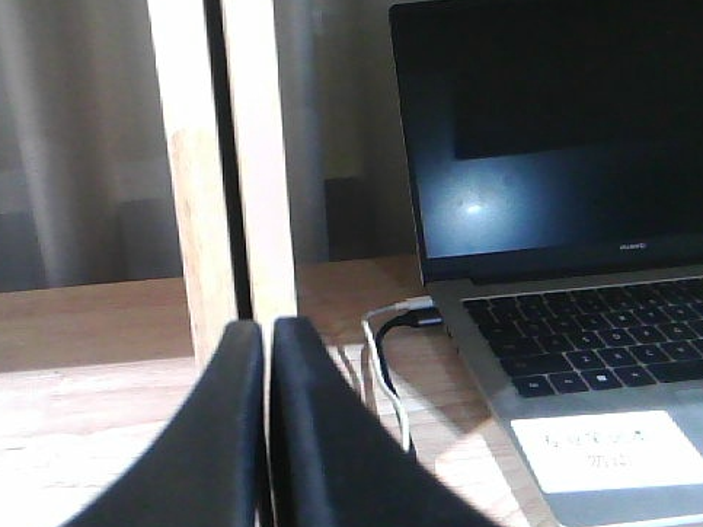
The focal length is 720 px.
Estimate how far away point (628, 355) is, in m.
0.426
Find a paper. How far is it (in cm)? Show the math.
Position in the image: (629, 449)
Opposite edges: (528, 456), (693, 446)
Size in pixels = √((693 - 528)² + (456 - 446)²) = 165 px
True size ≈ 8.1 cm
Distance = focal length · true size / size in pixels = 720 · 8.1 / 165 = 35.3 cm
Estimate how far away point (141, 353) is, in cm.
48.6
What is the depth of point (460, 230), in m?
0.533
